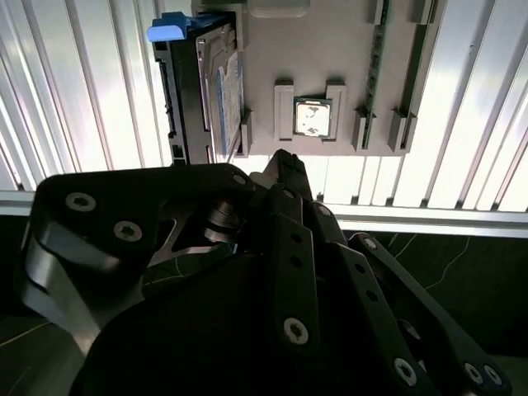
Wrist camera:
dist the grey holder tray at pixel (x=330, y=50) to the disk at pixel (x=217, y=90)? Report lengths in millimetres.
Straight line: 144 millimetres.
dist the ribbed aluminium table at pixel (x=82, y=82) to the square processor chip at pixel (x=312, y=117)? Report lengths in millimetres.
Straight line: 230 millimetres.
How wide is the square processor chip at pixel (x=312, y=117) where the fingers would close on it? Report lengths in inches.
1.4 inches
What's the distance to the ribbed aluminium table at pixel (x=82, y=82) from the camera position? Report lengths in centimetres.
Roughly 32.1 centimetres from the viewpoint.
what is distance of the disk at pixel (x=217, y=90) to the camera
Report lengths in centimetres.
Approximately 19.5 centimetres.
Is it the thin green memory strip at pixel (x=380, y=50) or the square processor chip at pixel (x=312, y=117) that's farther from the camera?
It's the square processor chip.
